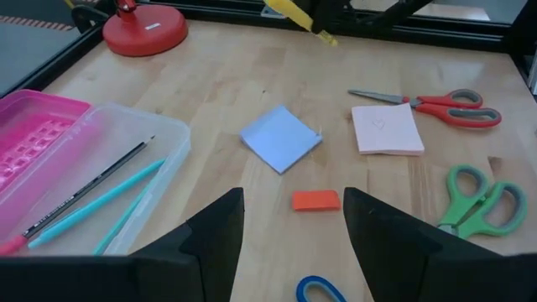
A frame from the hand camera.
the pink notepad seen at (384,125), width 2.9 inches.
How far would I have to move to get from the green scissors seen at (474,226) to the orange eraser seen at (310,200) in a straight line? 6.3 inches.
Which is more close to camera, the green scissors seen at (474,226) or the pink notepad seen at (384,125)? The green scissors.
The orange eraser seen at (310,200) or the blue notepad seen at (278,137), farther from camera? The blue notepad.
